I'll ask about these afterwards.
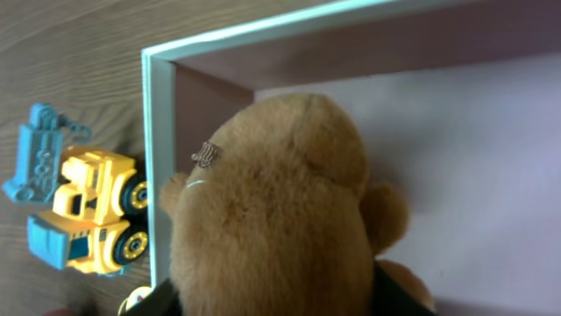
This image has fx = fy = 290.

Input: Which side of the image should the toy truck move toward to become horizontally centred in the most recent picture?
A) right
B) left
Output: A) right
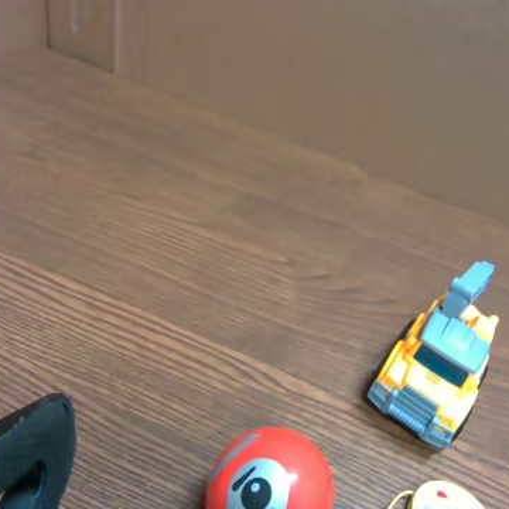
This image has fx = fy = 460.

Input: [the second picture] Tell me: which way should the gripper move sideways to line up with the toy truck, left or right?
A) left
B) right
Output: B) right
